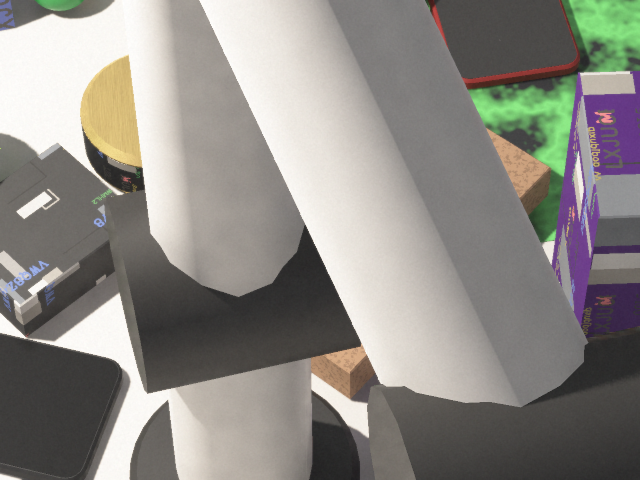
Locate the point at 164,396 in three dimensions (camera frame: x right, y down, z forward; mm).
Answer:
(-81, 81, 1139)

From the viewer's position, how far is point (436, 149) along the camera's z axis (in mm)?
685

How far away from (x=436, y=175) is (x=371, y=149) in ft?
0.07

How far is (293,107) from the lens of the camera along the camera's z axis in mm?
691

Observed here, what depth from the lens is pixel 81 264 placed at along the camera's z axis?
1155 mm

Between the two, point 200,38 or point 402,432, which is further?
point 200,38

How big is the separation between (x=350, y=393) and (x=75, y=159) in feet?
0.67

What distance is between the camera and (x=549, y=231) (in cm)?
119.9

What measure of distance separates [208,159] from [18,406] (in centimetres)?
33.4

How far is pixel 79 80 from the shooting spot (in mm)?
1266

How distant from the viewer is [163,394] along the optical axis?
1140mm

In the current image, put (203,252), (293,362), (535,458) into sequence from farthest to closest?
(293,362) → (203,252) → (535,458)

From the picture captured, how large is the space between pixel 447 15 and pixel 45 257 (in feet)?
0.95

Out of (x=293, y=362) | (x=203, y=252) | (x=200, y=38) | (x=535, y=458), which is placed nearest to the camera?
(x=535, y=458)

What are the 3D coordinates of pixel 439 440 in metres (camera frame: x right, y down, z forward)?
(0.037, 0.061, 0.671)

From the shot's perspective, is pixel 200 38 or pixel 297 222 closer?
pixel 200 38

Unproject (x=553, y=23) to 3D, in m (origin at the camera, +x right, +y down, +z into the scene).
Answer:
(0.136, -0.126, 1.278)

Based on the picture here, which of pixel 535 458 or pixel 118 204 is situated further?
pixel 118 204

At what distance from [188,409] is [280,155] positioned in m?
0.30

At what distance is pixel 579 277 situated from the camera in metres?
1.04

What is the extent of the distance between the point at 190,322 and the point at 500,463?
258 millimetres

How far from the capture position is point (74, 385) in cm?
113.3

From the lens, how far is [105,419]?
1123 millimetres
